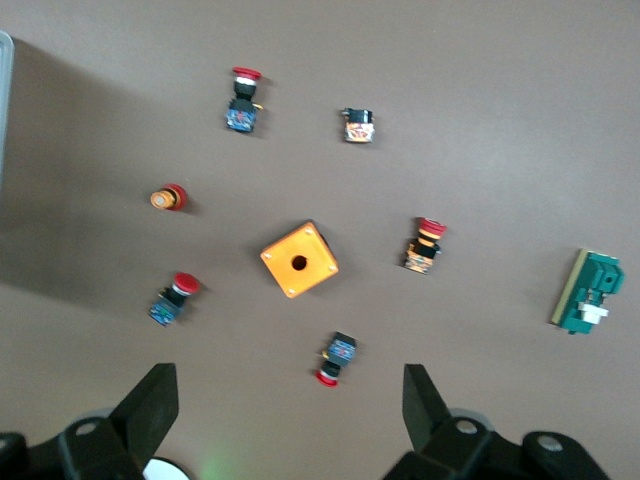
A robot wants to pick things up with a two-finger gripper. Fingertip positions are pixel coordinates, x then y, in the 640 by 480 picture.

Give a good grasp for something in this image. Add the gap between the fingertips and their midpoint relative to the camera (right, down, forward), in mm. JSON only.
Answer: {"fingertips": [[313, 341], [353, 371]], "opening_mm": 83, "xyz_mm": [17, 175, 604]}

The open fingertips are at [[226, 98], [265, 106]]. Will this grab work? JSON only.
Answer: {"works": true}

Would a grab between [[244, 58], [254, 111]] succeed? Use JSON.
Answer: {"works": false, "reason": "finger_hits_object"}

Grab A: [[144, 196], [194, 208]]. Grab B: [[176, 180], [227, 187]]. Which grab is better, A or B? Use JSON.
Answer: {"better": "A", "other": "misses"}

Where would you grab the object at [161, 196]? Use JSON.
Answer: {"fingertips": [[147, 200], [193, 196]]}

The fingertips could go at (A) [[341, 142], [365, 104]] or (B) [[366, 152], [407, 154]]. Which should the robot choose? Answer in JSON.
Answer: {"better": "A", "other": "misses"}

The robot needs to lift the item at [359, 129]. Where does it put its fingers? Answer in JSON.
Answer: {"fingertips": [[337, 126], [379, 126]]}

